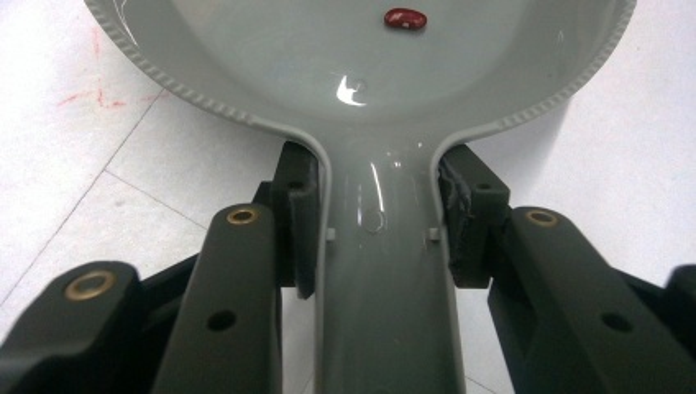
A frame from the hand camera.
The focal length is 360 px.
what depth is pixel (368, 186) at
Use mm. 94
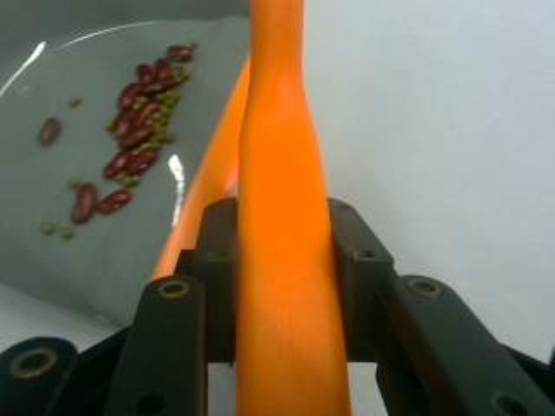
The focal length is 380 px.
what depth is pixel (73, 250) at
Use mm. 150
